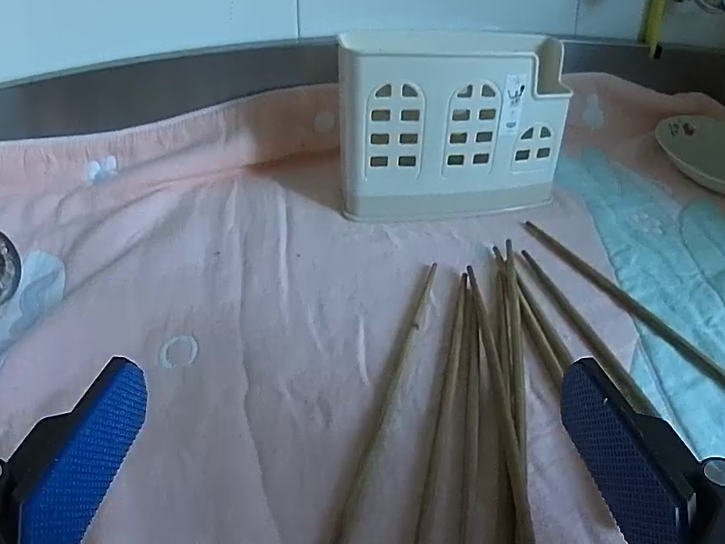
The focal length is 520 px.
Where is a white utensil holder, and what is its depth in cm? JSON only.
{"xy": [452, 124], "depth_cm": 38.5}
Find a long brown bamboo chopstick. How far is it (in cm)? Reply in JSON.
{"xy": [345, 516], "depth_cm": 21.4}
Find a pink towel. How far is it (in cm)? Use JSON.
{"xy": [197, 249], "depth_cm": 38.6}
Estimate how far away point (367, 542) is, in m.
0.203
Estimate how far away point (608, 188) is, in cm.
47.9
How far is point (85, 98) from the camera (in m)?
0.447
